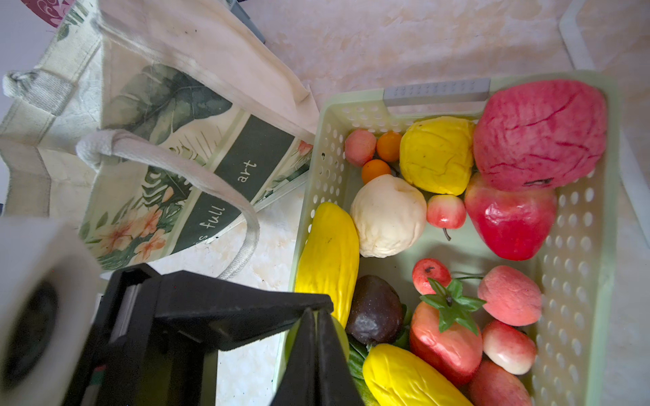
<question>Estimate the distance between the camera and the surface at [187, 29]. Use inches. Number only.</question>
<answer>7.4</answer>
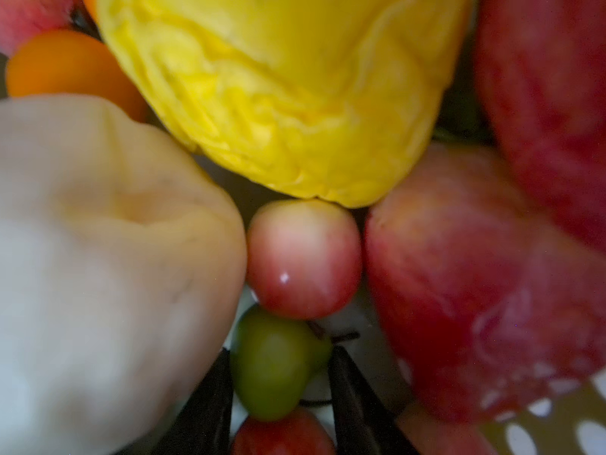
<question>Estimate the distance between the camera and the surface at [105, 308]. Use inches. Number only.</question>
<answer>1.6</answer>
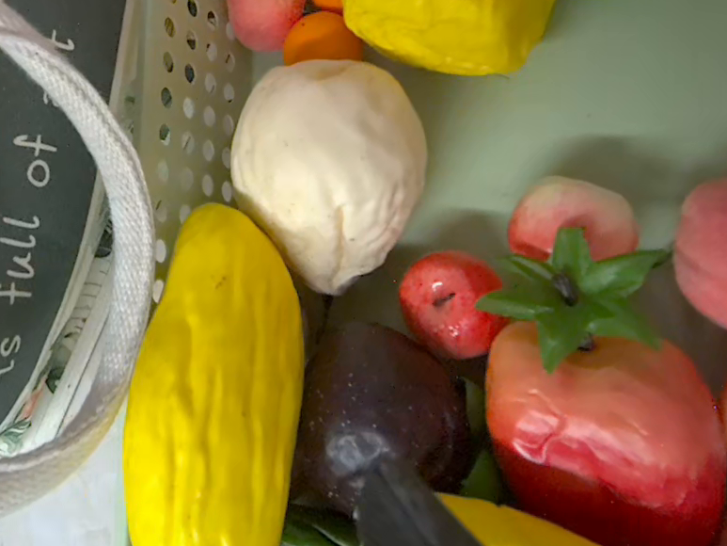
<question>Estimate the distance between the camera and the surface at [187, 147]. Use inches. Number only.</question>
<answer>10.4</answer>
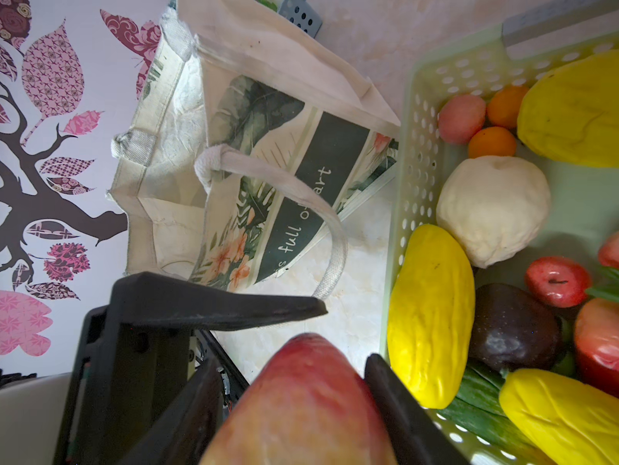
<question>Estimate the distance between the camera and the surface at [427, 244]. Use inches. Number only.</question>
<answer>8.3</answer>
